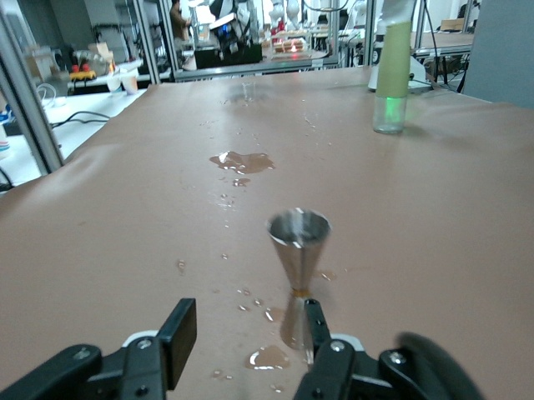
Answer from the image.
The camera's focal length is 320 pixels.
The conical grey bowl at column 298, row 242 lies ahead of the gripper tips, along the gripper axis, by 14.7 centimeters.
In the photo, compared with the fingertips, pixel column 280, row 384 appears lower.
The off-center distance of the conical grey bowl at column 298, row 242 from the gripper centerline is 3.8 centimeters right.
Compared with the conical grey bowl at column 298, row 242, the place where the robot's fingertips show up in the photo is lower.
